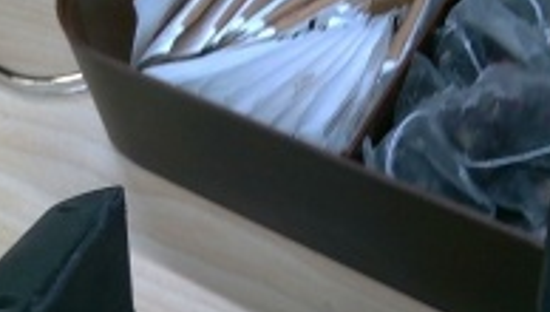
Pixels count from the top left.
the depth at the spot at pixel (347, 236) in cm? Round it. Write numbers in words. twenty-one centimetres
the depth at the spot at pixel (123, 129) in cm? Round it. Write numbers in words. twenty-four centimetres
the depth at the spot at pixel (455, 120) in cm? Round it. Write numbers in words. nineteen centimetres
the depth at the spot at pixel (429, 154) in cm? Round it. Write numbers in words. eighteen centimetres
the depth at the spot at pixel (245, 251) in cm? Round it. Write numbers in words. twenty-three centimetres
